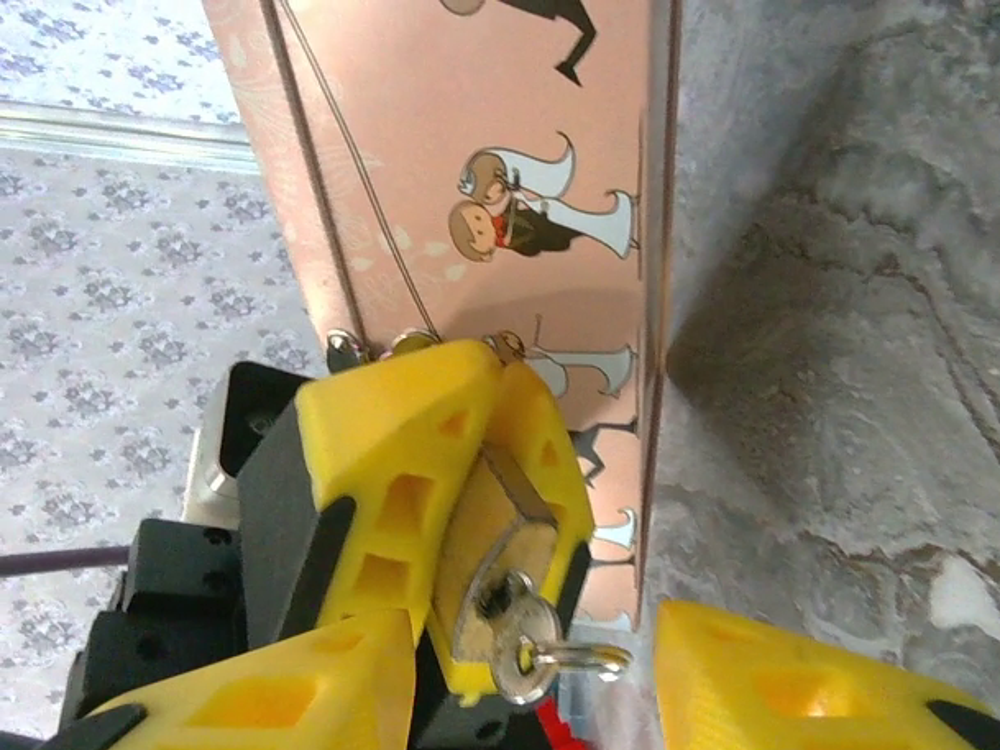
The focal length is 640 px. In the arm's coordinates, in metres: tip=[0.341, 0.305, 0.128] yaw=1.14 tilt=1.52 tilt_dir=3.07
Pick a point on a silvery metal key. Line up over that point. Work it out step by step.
Silvery metal key: at (526, 650)
Spot straight below the gripper: (535, 636)
Error right in the picture ≈ -0.003 m
Error up in the picture ≈ -0.001 m
Picture right, in the arm's axes = (cos(yaw), sin(yaw)) = (cos(1.14), sin(1.14)) = (0.418, 0.909)
Picture up, in the arm's axes = (-sin(yaw), cos(yaw)) = (-0.909, 0.418)
Move = error right × picture right + error up × picture up = -0.003 × (0.418, 0.909) + (-0.001) × (-0.909, 0.418) = (0.000, -0.003) m
New position = tip + move = (0.341, 0.305) + (0.000, -0.003) = (0.341, 0.302) m
Length of the move = √(0.000² + (-0.003)²) = 0.003 m
Already lined up (within 0.02 m)? 0.003 < 0.02, so yes
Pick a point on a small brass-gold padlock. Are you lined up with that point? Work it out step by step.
Small brass-gold padlock: at (496, 534)
Spot straight below the gripper: (535, 636)
Error right in the picture ≈ 0.004 m
Error up in the picture ≈ 0.014 m
Picture right, in the arm's axes = (cos(yaw), sin(yaw)) = (cos(1.14), sin(1.14)) = (0.418, 0.909)
Picture up, in the arm's axes = (-sin(yaw), cos(yaw)) = (-0.909, 0.418)
Move = error right × picture right + error up × picture up = 0.004 × (0.418, 0.909) + 0.014 × (-0.909, 0.418) = (-0.011, 0.009) m
New position = tip + move = (0.341, 0.305) + (-0.011, 0.009) = (0.330, 0.314) m
Length of the move = √((-0.011)² + 0.009²) = 0.014 m
Lined up (within 0.02 m)? 0.014 < 0.02, so yes
